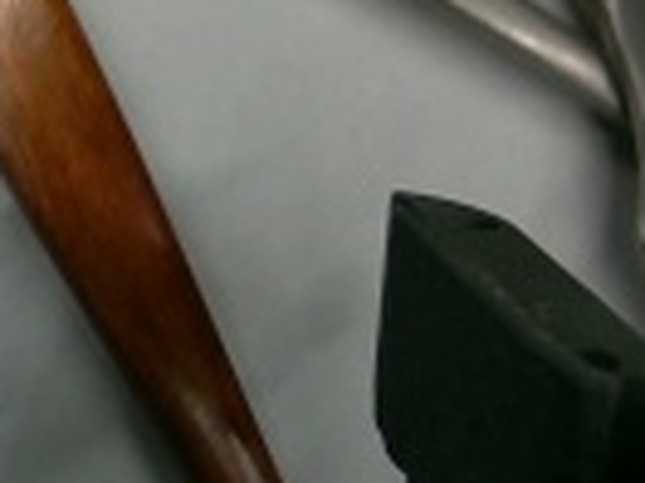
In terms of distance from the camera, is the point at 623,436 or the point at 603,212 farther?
the point at 603,212

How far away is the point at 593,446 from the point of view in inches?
2.87

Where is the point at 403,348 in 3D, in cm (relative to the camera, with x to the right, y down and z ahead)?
(0.6, 0.9, 9.6)

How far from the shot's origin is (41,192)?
0.340ft

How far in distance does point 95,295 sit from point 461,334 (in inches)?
1.52

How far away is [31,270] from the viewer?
110mm

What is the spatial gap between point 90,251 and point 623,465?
0.054 metres

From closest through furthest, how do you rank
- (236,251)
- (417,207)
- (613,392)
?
(613,392), (417,207), (236,251)

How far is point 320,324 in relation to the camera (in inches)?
4.77

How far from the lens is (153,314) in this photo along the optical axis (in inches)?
4.26

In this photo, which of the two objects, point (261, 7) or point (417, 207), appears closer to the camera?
point (417, 207)

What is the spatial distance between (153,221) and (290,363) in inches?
0.93

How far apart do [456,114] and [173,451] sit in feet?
0.164

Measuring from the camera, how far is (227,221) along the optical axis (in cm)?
11.7

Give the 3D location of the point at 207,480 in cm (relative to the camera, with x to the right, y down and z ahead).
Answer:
(-1.2, 2.5, 11.2)

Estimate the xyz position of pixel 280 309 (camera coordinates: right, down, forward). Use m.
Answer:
(-0.005, 0.008, 0.120)

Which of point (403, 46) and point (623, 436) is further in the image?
point (403, 46)

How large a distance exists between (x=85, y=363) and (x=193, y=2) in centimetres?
4.1

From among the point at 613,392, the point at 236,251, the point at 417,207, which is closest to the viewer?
the point at 613,392

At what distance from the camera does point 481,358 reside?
0.275 ft

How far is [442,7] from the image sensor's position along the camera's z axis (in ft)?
0.409

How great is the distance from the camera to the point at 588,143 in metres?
0.132

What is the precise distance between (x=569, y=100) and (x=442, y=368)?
52 mm
